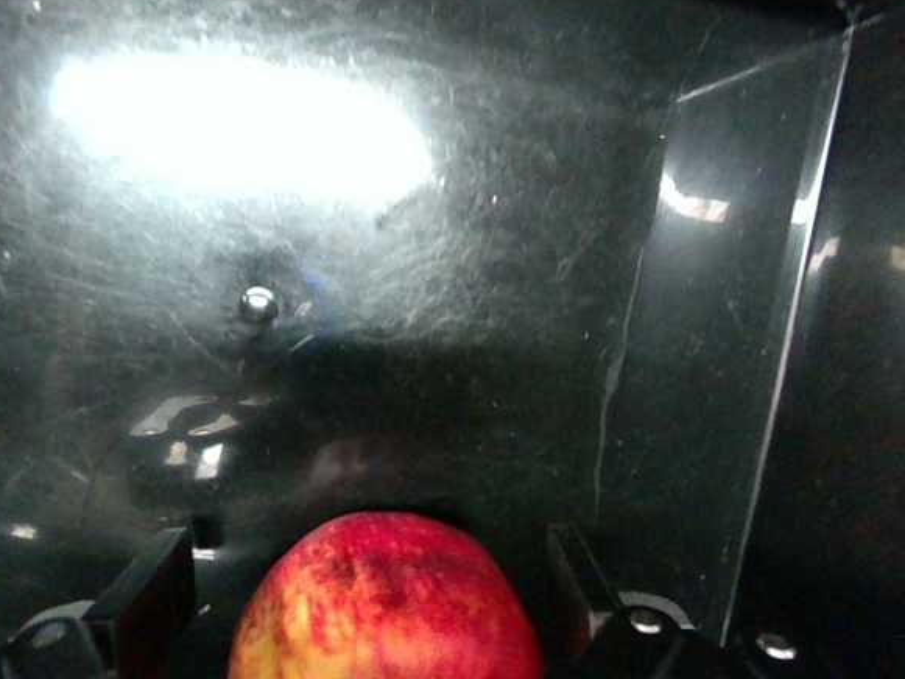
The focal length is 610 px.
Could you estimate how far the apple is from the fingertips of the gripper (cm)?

Looks like 4.4 centimetres.

